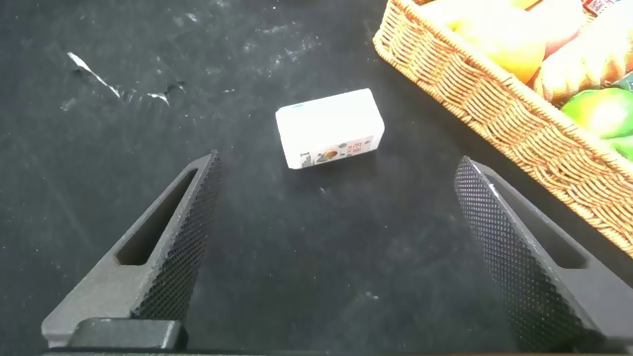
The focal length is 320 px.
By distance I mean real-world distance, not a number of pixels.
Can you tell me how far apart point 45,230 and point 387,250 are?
27.6 cm

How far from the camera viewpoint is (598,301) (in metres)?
0.071

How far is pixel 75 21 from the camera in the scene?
0.330 metres

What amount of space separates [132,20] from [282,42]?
0.160 m

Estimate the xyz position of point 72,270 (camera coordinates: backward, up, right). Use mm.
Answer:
(-245, -69, -186)

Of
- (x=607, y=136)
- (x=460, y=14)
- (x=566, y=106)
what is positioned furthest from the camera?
(x=460, y=14)

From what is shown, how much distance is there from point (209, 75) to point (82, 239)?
18.1 cm

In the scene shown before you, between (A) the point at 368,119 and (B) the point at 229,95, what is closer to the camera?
(A) the point at 368,119

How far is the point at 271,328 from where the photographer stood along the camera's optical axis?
0.236 m

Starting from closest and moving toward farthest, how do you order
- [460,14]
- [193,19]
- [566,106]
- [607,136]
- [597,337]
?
[597,337] < [607,136] < [566,106] < [460,14] < [193,19]

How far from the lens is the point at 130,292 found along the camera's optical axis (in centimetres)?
7.1

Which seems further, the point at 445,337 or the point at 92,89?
the point at 92,89

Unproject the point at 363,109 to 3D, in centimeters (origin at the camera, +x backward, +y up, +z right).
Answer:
(-26.1, 5.9, 4.0)

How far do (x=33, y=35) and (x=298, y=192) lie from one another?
0.316 m

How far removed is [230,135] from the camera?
0.290 metres

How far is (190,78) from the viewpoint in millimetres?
310

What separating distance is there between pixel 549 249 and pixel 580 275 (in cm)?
1.2

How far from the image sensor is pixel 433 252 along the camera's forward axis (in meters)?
0.261

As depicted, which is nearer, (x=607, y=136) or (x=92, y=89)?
(x=607, y=136)

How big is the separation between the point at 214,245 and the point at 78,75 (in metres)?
0.219

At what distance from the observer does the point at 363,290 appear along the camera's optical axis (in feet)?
0.817

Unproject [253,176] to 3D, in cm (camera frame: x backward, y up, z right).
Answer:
(-27.8, 0.4, -5.2)

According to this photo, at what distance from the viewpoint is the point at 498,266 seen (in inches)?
3.86
